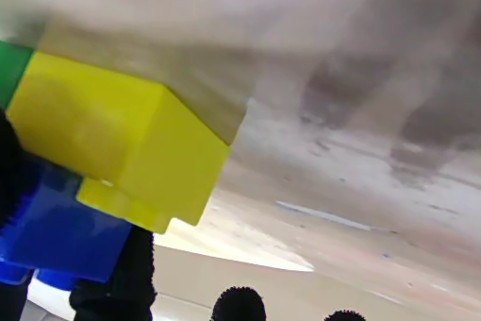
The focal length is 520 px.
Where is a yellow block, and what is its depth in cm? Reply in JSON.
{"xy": [103, 120], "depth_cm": 8.4}
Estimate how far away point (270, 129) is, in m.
0.087
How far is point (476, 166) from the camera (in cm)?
6.7
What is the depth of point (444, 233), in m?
0.113
